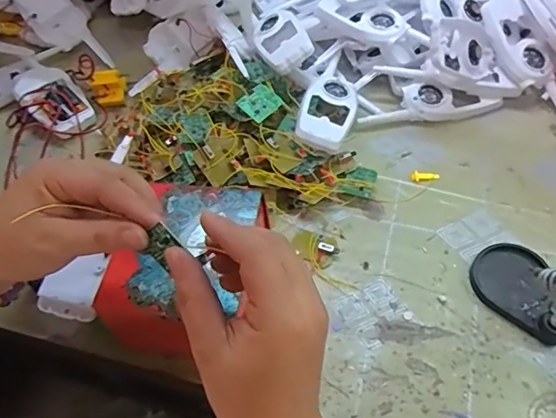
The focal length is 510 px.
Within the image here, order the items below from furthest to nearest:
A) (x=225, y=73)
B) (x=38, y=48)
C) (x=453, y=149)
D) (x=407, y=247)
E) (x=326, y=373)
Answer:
(x=38, y=48)
(x=225, y=73)
(x=453, y=149)
(x=407, y=247)
(x=326, y=373)

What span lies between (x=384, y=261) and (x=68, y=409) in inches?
14.40

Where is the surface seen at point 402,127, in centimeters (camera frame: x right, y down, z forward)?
(13.8, -9.1, 56.2)

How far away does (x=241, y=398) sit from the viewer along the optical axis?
247 millimetres

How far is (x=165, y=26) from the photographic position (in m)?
0.636

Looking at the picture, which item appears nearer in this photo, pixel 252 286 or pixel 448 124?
pixel 252 286

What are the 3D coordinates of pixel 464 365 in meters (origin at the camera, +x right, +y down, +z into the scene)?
(0.151, 0.127, 0.410)

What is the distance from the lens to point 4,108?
627mm

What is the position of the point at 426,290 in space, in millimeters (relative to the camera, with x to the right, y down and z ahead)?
(132, 72, 451)

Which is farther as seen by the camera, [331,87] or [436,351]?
[331,87]

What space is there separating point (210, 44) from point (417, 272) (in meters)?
0.390

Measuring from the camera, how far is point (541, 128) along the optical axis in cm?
55.0

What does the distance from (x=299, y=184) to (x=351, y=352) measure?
0.557 ft

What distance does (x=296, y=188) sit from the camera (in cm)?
50.4

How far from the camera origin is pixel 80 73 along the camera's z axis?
2.117 ft

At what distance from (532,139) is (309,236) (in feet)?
0.880

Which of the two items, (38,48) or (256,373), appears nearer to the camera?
(256,373)

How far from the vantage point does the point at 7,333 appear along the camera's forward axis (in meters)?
0.453

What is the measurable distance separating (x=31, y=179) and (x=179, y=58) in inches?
15.89

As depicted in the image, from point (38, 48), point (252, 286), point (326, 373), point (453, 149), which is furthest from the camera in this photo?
point (38, 48)

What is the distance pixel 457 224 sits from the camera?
0.489m

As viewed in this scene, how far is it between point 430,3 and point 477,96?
120 millimetres

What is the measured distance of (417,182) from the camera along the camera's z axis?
1.708 feet
